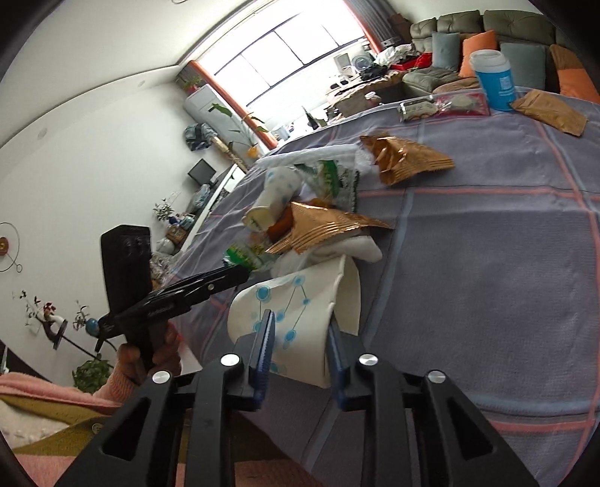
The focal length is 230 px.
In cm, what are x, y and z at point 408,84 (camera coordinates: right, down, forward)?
(98.5, -152.1, 140.3)

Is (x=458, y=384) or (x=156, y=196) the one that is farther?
(x=156, y=196)

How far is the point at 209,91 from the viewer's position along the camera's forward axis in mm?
2630

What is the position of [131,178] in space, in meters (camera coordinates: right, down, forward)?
(-1.742, -0.838, 1.866)

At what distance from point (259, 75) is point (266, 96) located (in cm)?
54.1

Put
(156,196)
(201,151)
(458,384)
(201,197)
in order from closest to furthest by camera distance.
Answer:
(458,384) → (156,196) → (201,197) → (201,151)

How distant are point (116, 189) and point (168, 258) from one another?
37.64 inches

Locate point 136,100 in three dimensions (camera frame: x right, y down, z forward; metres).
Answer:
(-2.209, -2.185, 2.021)

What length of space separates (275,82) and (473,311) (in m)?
5.248

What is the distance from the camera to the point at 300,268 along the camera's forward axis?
15.4 centimetres

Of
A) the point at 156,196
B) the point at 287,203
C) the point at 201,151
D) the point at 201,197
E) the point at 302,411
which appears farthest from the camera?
the point at 201,151

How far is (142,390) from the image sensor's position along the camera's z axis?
5.5cm

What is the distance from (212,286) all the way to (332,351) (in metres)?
0.145

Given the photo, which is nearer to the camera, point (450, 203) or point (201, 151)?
point (450, 203)

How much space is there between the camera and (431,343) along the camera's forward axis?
4.18 inches

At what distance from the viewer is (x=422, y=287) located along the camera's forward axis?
0.129m

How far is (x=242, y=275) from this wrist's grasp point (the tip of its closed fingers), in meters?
0.103

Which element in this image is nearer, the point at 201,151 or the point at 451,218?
the point at 451,218

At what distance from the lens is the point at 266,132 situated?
3349mm

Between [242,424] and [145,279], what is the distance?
17.1 cm

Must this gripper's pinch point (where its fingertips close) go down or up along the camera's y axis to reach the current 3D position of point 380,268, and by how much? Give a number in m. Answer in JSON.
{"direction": "up", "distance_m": 0.029}

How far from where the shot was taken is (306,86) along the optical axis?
3701 mm

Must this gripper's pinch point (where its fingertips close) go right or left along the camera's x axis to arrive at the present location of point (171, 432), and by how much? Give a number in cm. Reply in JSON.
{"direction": "left", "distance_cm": 4.0}

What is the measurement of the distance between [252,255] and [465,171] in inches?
8.70

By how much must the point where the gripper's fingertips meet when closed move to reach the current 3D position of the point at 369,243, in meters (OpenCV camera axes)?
(0.045, -0.046, 0.012)

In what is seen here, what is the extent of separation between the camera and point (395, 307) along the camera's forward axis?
0.133 meters

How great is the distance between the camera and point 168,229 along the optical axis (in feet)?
6.775
